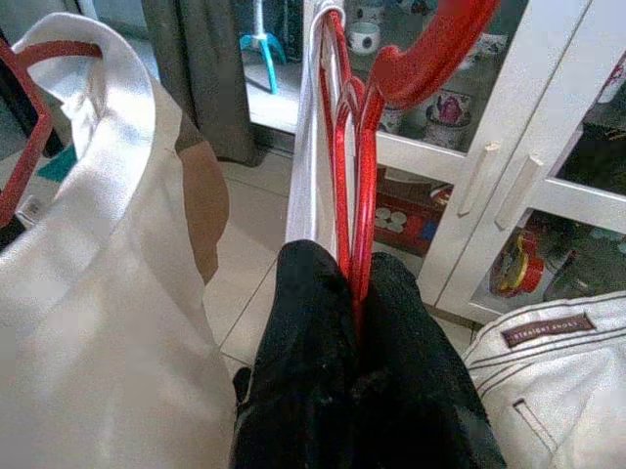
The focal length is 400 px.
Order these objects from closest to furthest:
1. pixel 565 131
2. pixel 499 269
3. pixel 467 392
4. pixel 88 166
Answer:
1. pixel 467 392
2. pixel 88 166
3. pixel 565 131
4. pixel 499 269

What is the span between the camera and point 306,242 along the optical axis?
0.281ft

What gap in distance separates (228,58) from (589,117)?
0.887 metres

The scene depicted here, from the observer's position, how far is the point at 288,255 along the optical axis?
0.275 ft

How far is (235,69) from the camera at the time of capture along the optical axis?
114.1 cm

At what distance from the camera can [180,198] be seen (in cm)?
26.6

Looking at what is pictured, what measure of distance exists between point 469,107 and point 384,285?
649mm

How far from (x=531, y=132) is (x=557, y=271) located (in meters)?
0.331

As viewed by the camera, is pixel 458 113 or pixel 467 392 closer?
pixel 467 392

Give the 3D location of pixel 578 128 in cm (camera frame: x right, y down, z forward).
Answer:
(38.8, -14.6, 57.1)

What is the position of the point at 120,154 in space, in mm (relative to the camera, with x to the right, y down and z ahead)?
(-103, -40, 214)

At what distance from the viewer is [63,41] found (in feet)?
0.785

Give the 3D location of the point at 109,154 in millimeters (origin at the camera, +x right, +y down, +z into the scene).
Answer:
(-109, -40, 213)

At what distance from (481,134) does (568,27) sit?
168 millimetres

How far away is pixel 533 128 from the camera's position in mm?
564

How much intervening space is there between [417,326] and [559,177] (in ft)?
2.232

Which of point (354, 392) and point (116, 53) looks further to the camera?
point (116, 53)

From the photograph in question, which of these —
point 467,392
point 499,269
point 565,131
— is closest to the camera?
point 467,392

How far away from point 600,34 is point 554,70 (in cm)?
5.7

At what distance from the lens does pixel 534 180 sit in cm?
59.0

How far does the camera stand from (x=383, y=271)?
0.080 m

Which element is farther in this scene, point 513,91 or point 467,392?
point 513,91

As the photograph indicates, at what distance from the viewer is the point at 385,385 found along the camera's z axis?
0.201 ft
